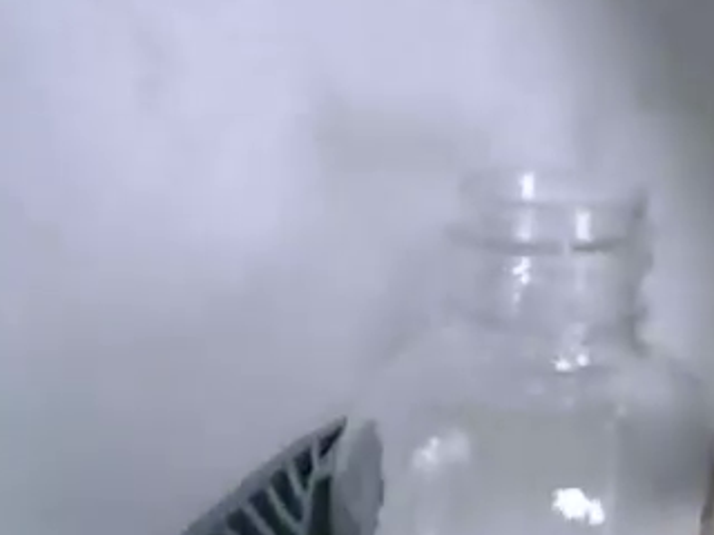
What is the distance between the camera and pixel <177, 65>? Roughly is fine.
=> 12 centimeters
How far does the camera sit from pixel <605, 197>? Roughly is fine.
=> 12 centimeters
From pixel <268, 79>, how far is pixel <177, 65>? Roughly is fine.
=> 1 centimeter
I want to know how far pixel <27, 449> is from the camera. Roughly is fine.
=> 14 centimeters
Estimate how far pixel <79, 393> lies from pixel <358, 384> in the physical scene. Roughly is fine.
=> 4 centimeters
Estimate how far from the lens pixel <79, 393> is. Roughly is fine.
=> 13 centimeters
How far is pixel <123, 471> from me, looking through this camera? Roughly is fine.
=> 14 centimeters
